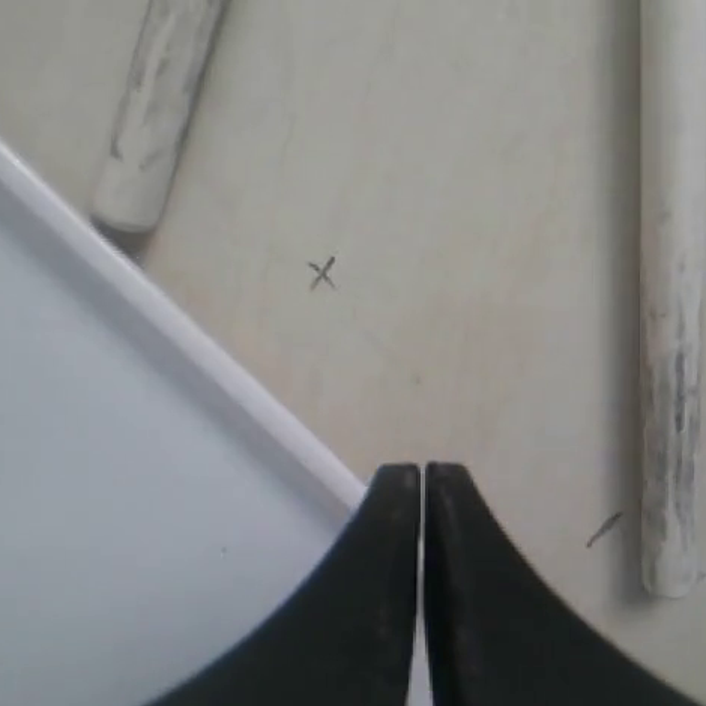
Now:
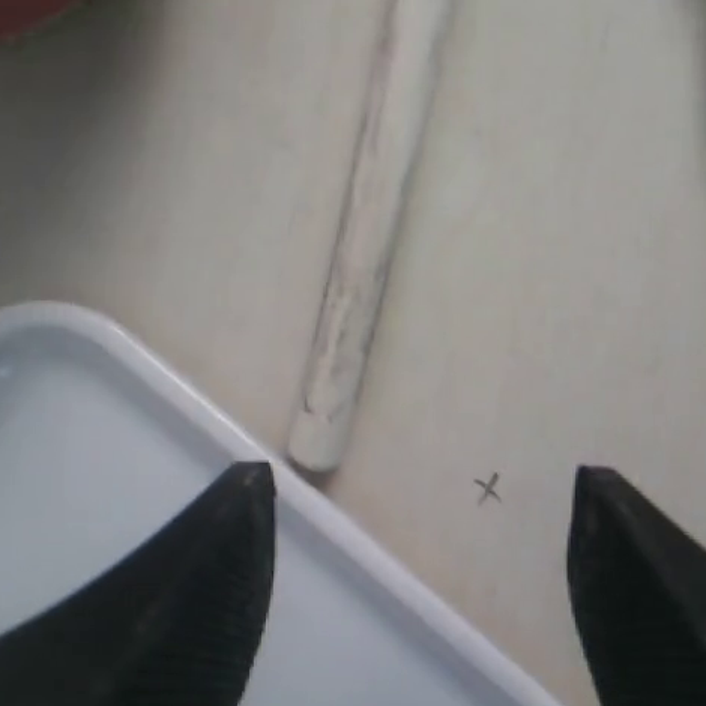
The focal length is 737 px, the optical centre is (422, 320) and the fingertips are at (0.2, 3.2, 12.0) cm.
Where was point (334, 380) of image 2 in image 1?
[149, 122]
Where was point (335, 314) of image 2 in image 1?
[156, 38]
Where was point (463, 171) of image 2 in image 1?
out of view
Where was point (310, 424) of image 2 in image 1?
[117, 172]
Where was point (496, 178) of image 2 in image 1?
out of view
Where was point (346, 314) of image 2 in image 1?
[169, 39]
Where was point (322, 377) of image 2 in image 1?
[134, 116]
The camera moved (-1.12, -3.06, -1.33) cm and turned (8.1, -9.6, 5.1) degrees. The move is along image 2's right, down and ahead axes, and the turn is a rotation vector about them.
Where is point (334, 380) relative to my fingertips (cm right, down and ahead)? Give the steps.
Match in image 1: (149, 122)
Lens distortion: small
Without the rotation = (149, 122) rotated by (-8.1, 9.6, -5.1) degrees = (277, 255)
Disparity in y = 255 - 380 = -125 px
Pixels from centre = 255 - 320 = -65 px
Depth = (focal length * move down - pixels from centre * move ahead) / disparity = (737 * (-3.06) - (-65) * (-1.33)) / (-125) = (-2255.22 - 86.45) / (-125) = -2341.67 / (-125) = 18.7 cm
Right of the camera = (x - centre x) * depth / focal length = (334 - 422) * 18.7 / 737 = -2.2 cm
Down from the camera = (y - centre y) * depth / focal length = (380 - 320) * 18.7 / 737 = 1.5 cm
From the fingertips = (right, down, depth) - fingertips = (-2.2, 1.5, 18.7) - (0.2, 3.2, 12.0) = (-2.4, -1.7, 6.7) cm
Between the fingers? no
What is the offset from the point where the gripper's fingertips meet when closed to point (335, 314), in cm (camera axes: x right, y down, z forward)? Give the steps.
Match in image 1: (156, 38)
Lens distortion: small
Without the rotation = (156, 38) rotated by (-8.1, 9.6, -5.1) degrees = (279, 179)
Disparity in y = 179 - 314 = -135 px
Pixels from centre = 179 - 320 = -141 px
Depth = (focal length * move down - pixels from centre * move ahead) / disparity = (737 * (-3.06) - (-141) * (-1.33)) / (-135) = (-2255.22 - 187.53) / (-135) = -2442.75 / (-135) = 18.1 cm
Right of the camera = (x - centre x) * depth / focal length = (335 - 422) * 18.1 / 737 = -2.1 cm
Down from the camera = (y - centre y) * depth / focal length = (314 - 320) * 18.1 / 737 = -0.1 cm
From the fingertips = (right, down, depth) - fingertips = (-2.1, -0.1, 18.1) - (0.2, 3.2, 12.0) = (-2.3, -3.3, 6.1) cm
Between the fingers? no
